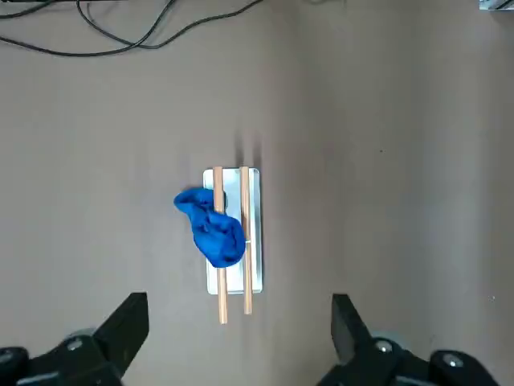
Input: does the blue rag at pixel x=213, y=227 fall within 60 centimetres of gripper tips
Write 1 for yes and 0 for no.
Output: 1
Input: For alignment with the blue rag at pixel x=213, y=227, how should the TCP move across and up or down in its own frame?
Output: left by 6.3 centimetres, down by 3.1 centimetres
